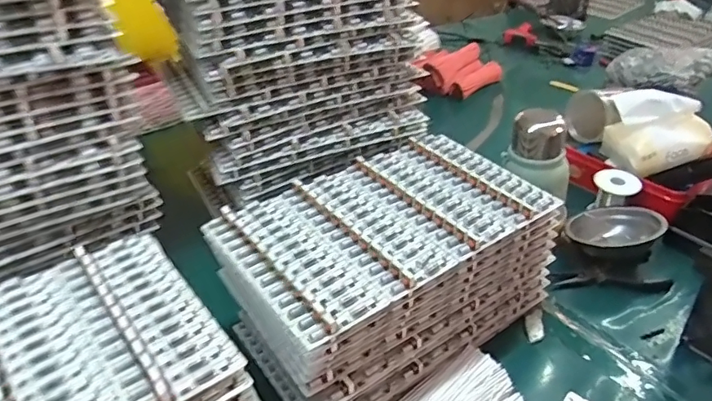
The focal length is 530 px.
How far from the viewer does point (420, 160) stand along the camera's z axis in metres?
0.597

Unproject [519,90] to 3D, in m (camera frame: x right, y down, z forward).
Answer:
(0.437, -0.291, 1.348)

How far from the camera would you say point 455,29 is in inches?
55.92

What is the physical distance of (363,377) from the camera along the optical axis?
46.1 centimetres

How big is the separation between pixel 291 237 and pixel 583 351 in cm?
33.8

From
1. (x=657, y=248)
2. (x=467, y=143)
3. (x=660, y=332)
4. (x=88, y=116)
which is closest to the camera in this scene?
(x=660, y=332)

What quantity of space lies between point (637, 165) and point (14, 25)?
743 millimetres

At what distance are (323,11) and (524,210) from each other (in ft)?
1.209

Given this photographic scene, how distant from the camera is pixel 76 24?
0.588 m

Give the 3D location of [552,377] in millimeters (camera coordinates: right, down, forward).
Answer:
(205, 185, 512)

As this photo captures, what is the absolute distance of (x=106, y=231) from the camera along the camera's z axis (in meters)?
0.656

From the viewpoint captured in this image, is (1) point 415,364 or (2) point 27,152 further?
(2) point 27,152

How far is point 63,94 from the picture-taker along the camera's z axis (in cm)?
59.2

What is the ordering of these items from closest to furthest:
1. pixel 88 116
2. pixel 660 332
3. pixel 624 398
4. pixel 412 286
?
pixel 412 286, pixel 624 398, pixel 660 332, pixel 88 116

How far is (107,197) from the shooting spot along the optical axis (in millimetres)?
640

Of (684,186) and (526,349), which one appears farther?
(684,186)

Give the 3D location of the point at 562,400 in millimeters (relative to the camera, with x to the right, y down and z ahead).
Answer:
(206, 200, 490)

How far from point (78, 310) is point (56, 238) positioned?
0.226m

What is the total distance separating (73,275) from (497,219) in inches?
14.35

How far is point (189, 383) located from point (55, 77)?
361mm

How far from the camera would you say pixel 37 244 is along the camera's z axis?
623 millimetres

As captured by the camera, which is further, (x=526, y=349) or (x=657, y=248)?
(x=657, y=248)

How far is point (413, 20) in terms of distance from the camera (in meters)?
0.736
